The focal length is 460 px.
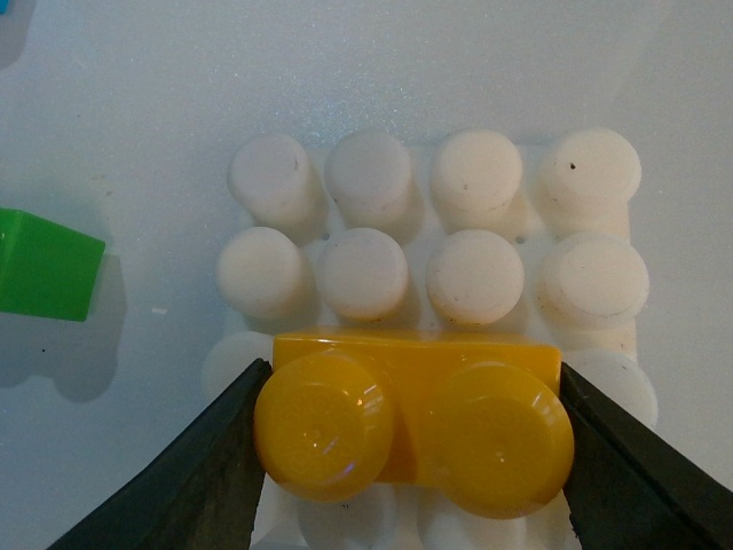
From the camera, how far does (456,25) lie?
0.557 feet

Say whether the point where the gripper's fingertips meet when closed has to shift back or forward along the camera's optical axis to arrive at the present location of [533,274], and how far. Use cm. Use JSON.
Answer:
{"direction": "forward", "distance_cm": 2.6}

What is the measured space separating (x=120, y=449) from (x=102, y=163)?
109mm

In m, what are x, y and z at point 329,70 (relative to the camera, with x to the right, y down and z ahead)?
(-0.014, -0.080, 0.174)

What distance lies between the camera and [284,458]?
0.08 metres

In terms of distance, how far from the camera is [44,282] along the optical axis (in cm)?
14.3

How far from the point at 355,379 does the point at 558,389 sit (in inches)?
1.51

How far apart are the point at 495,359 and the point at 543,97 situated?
0.12 metres

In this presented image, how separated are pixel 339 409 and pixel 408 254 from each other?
0.227 ft

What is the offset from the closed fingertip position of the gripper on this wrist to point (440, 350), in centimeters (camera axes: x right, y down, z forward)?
(0.6, -0.8, -1.4)

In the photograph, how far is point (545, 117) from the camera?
6.18 inches

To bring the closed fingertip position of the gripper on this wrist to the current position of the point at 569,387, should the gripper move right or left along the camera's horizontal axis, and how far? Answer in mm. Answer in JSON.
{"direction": "right", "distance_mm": 31}

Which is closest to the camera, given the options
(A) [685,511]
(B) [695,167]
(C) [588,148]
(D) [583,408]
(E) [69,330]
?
(A) [685,511]

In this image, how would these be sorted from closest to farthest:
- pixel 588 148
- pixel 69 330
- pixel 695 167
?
pixel 588 148
pixel 695 167
pixel 69 330

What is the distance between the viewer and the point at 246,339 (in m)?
0.13

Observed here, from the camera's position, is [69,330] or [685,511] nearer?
[685,511]

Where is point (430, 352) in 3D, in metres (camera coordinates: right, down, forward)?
(0.012, 0.014, 0.088)

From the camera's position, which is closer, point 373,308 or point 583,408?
point 583,408

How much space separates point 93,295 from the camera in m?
0.17

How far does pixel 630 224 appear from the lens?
5.73 inches

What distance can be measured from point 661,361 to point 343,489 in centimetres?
11.1

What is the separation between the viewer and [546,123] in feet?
0.51

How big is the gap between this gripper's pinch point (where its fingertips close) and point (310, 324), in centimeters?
4.4

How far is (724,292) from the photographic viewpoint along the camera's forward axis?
0.451ft

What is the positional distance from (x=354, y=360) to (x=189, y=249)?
4.24 inches

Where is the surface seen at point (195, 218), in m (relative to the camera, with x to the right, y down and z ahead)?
(-0.063, -0.023, 0.169)

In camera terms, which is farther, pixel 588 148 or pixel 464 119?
pixel 464 119
